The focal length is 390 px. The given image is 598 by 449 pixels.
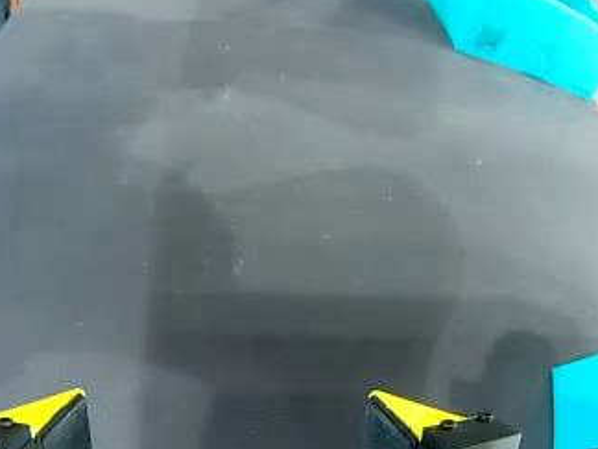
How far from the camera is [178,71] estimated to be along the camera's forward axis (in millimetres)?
371

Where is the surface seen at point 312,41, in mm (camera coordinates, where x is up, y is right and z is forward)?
(216, 24, 427)

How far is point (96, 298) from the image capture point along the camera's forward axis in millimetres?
252

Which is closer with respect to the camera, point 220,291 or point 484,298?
point 220,291

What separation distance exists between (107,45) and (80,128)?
0.135 m

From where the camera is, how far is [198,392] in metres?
0.237

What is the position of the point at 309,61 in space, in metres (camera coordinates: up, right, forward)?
(0.180, 0.017, 0.406)

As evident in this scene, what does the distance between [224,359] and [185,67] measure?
29.6 centimetres

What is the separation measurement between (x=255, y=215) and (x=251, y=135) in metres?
0.082

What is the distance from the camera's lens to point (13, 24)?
0.391 metres

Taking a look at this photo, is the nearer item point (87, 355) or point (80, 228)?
point (87, 355)

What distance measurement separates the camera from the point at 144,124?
0.331 m

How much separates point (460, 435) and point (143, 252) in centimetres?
25.6

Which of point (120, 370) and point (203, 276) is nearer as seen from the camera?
point (120, 370)

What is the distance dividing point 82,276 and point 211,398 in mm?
133

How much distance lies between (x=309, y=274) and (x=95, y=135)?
0.230m

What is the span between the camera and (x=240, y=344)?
257 mm

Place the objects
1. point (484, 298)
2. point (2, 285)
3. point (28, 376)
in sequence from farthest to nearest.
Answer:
point (484, 298) → point (2, 285) → point (28, 376)

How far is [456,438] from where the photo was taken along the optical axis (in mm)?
70

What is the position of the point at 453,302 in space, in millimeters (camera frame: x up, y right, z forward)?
(-61, 130, 301)

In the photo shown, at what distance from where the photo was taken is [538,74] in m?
0.493

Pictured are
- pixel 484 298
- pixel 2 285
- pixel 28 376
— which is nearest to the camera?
pixel 28 376

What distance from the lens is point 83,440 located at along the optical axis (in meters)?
0.090
